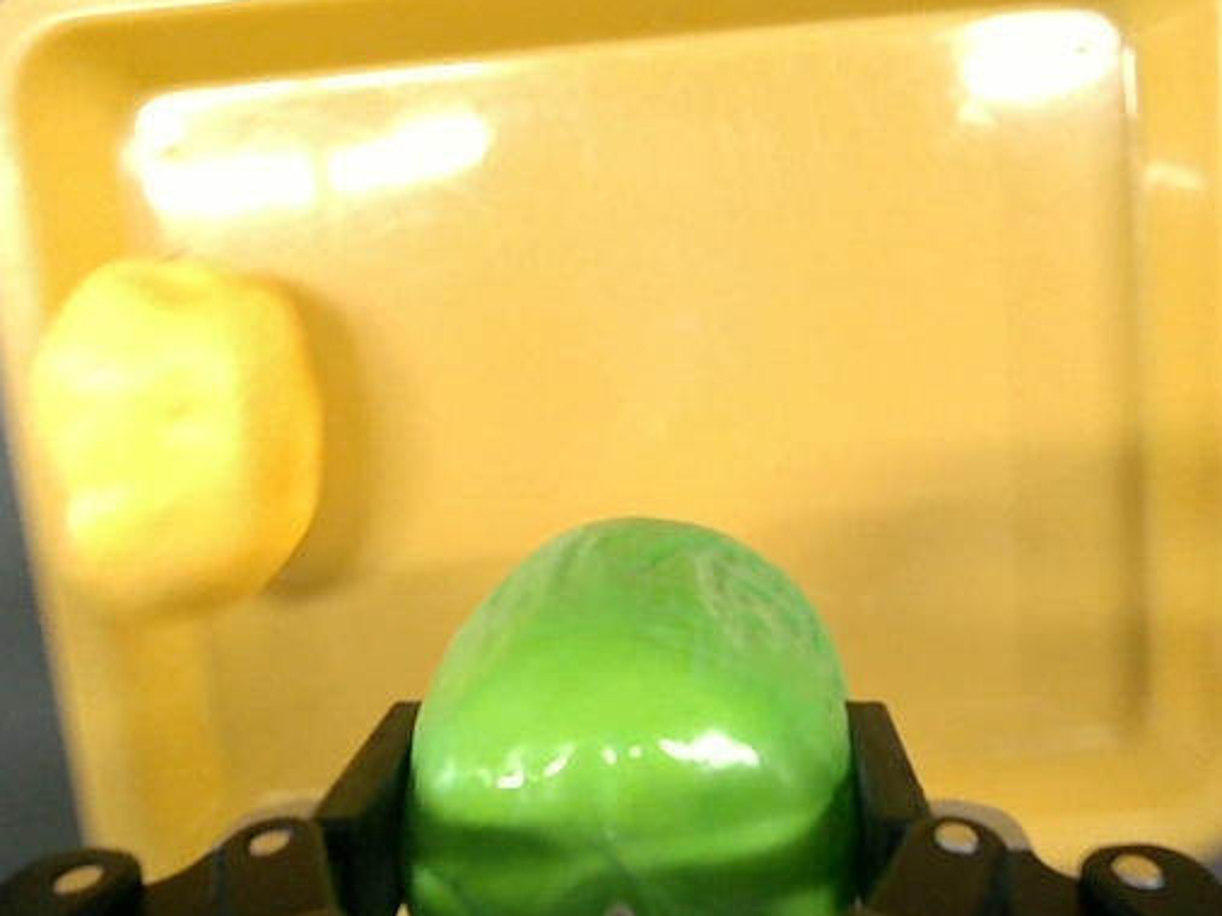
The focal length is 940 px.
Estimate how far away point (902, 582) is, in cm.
28.2
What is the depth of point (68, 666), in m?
0.253
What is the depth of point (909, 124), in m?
0.265
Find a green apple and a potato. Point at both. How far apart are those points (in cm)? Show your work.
Green apple: pixel (625, 639), depth ≈ 12.6 cm
Potato: pixel (172, 430), depth ≈ 23.0 cm
Offset across the image ≈ 12.2 cm
Depth offset = 23.0 − 12.6 = 10.4 cm
Distance = √(offset across the image² + depth offset²) = √(12.2² + 10.4²) = 16.0 cm
